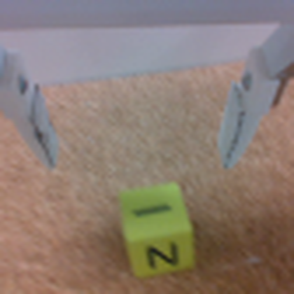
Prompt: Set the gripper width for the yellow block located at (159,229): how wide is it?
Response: Something like 0.034 metres.

